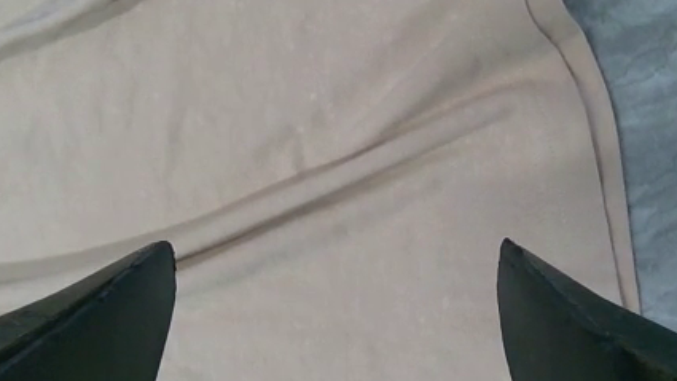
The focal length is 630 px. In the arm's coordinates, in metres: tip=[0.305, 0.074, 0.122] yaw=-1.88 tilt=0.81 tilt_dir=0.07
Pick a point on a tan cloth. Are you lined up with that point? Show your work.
Tan cloth: at (266, 37)
Spot straight below the gripper: (445, 191)
Gap right in the image: about -0.078 m
Gap up in the image: about 0.063 m
Image right, in the arm's axes = (cos(yaw), sin(yaw)) = (cos(-1.88), sin(-1.88)) = (-0.304, -0.953)
Image up, in the arm's axes = (-sin(yaw), cos(yaw)) = (0.953, -0.304)
Move = gap right * image right + gap up * image up = -0.078 * (-0.304, -0.953) + 0.063 * (0.953, -0.304) = (0.084, 0.055) m
Target = tip + move = (0.305, 0.074) + (0.084, 0.055) = (0.389, 0.129) m
Distance to move = sqrt(0.084^2 + 0.055^2) = 0.100 m
Lined up (within 0.02 m)? 0.100 >= 0.02, so no
